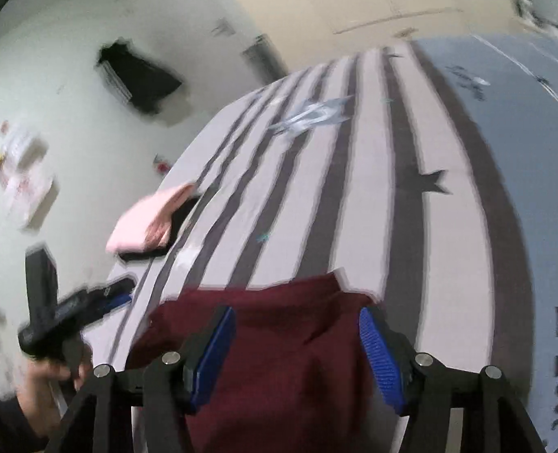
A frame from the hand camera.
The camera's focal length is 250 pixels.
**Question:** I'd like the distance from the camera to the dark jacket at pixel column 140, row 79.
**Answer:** 1.73 meters

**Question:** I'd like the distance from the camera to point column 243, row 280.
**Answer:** 0.32 meters

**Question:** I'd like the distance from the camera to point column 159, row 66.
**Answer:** 1.88 meters

